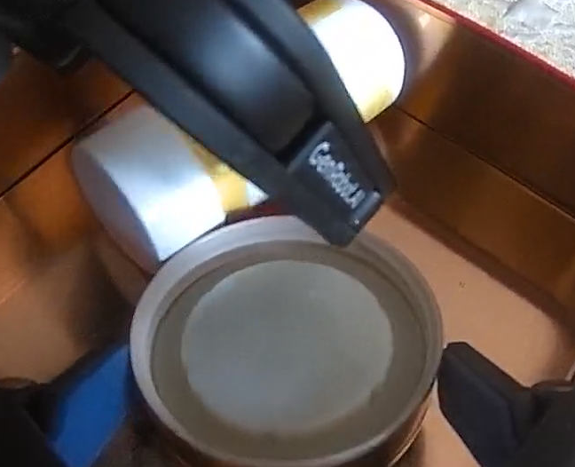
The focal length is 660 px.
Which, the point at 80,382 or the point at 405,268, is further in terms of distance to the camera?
the point at 405,268

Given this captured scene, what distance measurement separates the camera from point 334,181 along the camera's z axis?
107mm

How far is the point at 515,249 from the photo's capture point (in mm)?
214

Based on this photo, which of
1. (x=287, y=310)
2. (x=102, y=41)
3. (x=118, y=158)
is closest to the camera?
(x=102, y=41)

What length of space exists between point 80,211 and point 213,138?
0.473 feet

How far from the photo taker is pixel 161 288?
0.145m

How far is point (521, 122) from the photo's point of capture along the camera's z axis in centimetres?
20.6

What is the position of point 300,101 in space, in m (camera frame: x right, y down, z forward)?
(0.002, -0.018, 0.090)

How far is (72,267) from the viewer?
8.13 inches

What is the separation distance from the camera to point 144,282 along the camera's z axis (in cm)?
20.5

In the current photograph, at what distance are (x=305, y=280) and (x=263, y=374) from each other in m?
0.025

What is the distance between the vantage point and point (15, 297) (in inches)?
7.84

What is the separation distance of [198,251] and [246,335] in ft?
0.080

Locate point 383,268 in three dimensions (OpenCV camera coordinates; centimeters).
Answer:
(2.2, 0.8, 15.2)

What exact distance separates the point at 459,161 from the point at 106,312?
0.434 feet

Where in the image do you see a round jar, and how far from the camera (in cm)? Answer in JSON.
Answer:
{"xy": [286, 350], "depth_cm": 14.0}

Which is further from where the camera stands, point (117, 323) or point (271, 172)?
point (117, 323)

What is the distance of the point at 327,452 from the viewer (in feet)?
0.407
